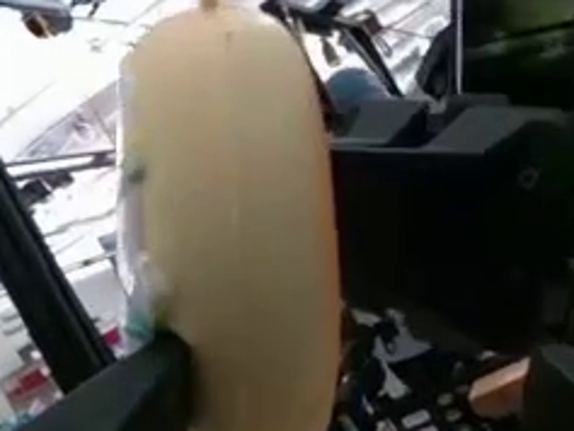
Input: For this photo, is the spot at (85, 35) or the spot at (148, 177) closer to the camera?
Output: the spot at (148, 177)
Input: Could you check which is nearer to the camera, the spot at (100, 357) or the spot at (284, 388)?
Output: the spot at (284, 388)
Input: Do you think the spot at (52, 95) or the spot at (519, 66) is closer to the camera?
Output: the spot at (519, 66)
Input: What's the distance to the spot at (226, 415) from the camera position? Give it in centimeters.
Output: 10.3 cm
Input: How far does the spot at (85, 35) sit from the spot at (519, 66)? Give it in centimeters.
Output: 437.5 cm
